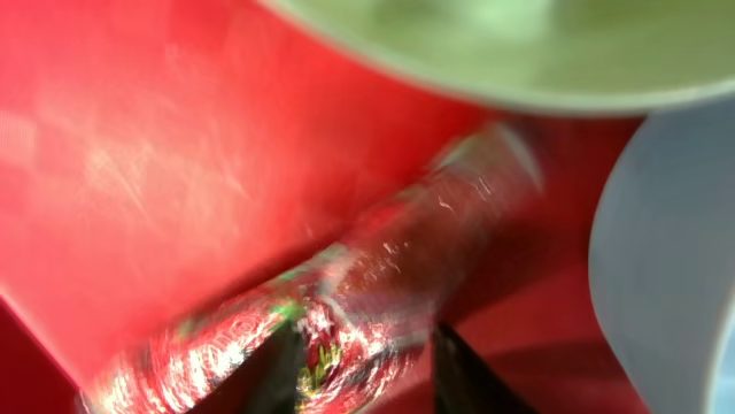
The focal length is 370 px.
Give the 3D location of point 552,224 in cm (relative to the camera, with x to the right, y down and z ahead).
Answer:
(4.7, 0.4, 9.6)

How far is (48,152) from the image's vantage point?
0.292ft

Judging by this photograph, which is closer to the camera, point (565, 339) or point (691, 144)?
point (691, 144)

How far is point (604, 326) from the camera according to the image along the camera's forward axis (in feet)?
0.337

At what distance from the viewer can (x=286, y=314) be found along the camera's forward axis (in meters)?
0.088

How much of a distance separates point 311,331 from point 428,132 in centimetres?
5.4

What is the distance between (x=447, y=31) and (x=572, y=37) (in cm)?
2.5

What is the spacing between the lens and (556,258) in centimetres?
9.8

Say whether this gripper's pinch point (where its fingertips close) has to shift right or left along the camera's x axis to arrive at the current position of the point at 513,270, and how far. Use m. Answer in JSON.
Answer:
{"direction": "right", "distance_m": 0.039}

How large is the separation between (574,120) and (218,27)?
0.279ft

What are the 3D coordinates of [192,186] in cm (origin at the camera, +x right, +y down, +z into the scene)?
(-4.4, -0.5, 9.2)

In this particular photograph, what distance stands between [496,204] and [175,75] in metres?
0.081

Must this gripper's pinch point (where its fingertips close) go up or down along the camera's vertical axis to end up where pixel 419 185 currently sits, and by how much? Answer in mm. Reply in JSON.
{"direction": "up", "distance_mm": 39}

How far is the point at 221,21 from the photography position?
0.269ft

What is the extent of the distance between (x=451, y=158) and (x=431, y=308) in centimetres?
3.7

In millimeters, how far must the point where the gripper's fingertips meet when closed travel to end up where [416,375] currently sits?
19

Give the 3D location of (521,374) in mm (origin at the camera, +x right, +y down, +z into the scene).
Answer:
(45, 48, 108)

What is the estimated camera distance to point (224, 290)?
0.100 meters

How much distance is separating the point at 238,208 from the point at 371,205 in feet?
0.110

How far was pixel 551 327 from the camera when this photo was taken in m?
0.104

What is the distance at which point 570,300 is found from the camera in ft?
0.333

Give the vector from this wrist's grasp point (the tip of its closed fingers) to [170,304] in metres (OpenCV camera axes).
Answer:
(-0.053, -0.008, 0.005)

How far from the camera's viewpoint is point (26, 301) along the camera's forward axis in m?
0.100
